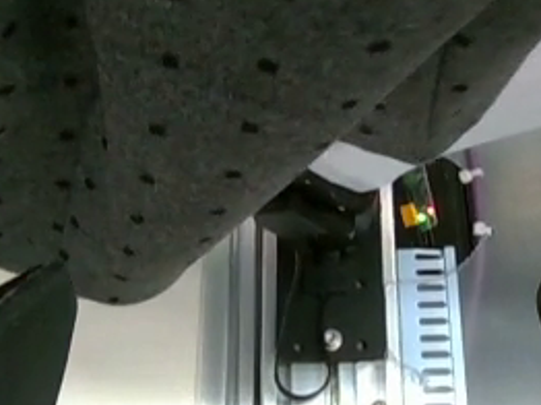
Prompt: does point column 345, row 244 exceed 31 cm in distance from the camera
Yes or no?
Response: yes

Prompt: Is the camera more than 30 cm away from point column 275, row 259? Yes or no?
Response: yes

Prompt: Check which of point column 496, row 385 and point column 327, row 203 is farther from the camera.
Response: point column 496, row 385

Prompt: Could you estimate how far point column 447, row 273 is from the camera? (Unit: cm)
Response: 53.4 cm

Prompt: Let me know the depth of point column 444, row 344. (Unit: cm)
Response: 51.7 cm

